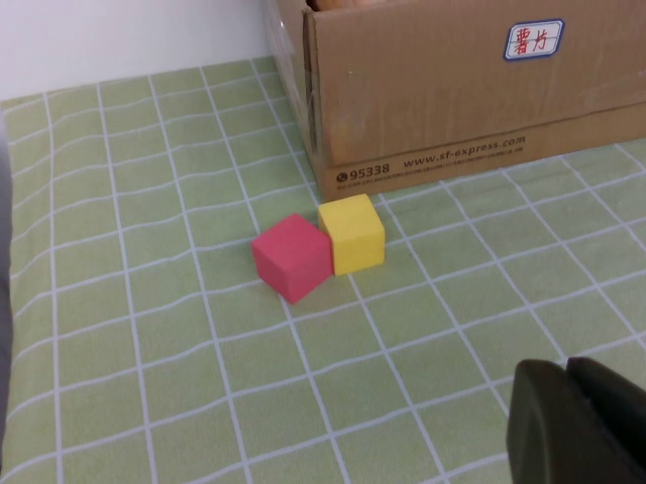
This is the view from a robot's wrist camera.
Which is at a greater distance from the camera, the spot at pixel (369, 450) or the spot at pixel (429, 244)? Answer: spot at pixel (429, 244)
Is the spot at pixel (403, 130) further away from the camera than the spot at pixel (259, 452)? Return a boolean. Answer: True
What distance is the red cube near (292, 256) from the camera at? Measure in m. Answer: 0.384
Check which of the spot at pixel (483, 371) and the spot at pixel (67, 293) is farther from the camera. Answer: spot at pixel (67, 293)
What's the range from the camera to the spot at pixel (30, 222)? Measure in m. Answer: 0.483
